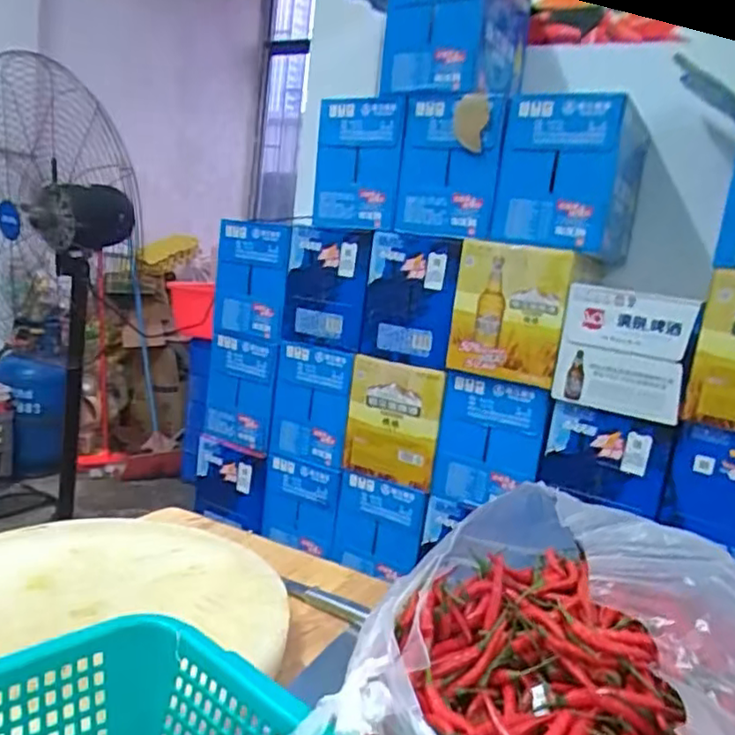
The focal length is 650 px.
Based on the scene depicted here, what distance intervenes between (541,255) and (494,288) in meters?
0.113

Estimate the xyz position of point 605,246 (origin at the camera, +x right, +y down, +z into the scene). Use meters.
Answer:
(0.458, -0.233, 1.260)

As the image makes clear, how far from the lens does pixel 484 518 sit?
592 mm

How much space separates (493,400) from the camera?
4.487ft

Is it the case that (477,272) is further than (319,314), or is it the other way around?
(319,314)

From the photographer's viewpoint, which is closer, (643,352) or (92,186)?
(643,352)

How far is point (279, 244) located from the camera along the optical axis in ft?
5.249

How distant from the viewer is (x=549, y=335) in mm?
1287

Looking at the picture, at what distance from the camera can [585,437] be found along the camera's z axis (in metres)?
1.281

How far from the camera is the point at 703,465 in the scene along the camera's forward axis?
118.1cm

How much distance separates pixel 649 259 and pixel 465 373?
0.551 metres

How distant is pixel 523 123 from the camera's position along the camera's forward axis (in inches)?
50.11

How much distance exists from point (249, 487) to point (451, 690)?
1316 millimetres

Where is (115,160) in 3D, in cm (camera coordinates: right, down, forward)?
(-50.0, -41.1, 130.0)

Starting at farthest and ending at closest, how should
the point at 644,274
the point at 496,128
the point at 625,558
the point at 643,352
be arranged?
the point at 644,274
the point at 496,128
the point at 643,352
the point at 625,558

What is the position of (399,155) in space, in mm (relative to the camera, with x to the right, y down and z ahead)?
(70, -463, 1428)

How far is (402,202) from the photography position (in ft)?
4.695

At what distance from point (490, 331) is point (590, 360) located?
8.15 inches

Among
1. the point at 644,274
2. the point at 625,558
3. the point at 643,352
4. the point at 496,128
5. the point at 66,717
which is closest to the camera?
the point at 66,717

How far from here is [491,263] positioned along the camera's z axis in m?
1.316

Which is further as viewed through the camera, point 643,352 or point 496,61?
point 496,61

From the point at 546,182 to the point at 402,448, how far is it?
2.105 feet

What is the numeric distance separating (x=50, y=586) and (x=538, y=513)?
1.575ft
